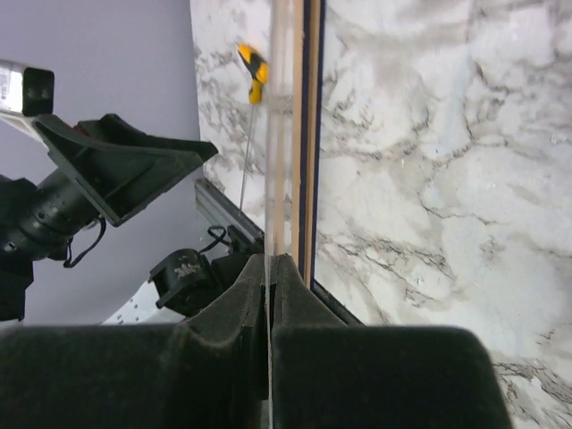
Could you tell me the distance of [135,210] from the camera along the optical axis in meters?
0.293

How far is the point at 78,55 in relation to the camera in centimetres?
57.0

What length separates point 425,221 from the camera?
259 millimetres

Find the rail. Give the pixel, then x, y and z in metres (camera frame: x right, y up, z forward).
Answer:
[306,135], at (0.018, 0.081, 0.350)

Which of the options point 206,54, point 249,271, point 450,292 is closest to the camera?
point 249,271

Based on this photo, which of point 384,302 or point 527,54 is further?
point 384,302

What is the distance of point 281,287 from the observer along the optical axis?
0.103 m

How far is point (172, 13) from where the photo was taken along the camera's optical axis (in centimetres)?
61.3

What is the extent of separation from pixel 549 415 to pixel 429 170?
168 mm

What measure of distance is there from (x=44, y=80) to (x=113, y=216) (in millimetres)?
142

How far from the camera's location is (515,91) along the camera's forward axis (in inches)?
7.41

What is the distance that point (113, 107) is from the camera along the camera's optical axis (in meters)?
0.626

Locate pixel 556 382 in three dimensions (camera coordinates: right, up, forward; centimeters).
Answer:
(15.7, -9.7, 20.3)

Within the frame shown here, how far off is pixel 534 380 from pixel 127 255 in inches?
29.04

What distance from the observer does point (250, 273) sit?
0.381ft

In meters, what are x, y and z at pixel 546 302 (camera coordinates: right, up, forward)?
(0.148, -0.049, 0.198)

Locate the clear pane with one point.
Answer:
(270,205)

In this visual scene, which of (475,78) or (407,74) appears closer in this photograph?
(475,78)

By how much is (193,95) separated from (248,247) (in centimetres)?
33.7
